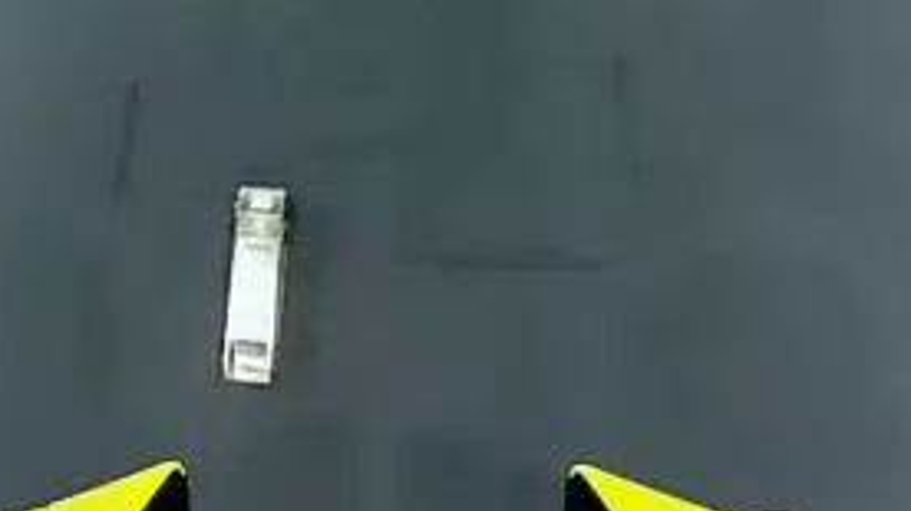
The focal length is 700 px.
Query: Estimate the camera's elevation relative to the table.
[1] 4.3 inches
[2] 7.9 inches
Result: [2] 7.9 inches
